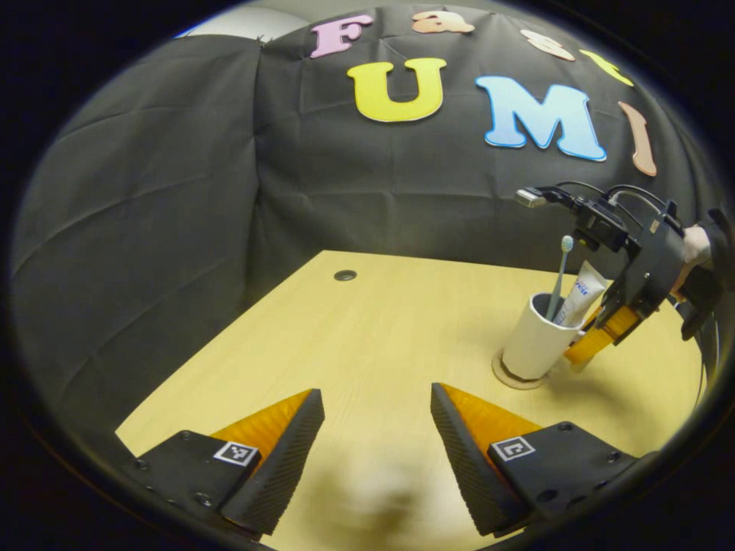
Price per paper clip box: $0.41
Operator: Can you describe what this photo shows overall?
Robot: A light wooden table stands in front of dark cloth hung as a backdrop, with big colourful letters fixed to it. On the right, a second gripper device is next to a white cup that holds a toothbrush and a tube. Two dark gripper jaws with orange parts reach in from the bottom of the view.
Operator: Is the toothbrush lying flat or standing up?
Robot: Standing up
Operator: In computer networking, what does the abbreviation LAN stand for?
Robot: Local area network
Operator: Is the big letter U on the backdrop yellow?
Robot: Yes, it is
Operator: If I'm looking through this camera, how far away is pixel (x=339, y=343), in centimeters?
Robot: 38.5
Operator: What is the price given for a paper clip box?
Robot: $0.41
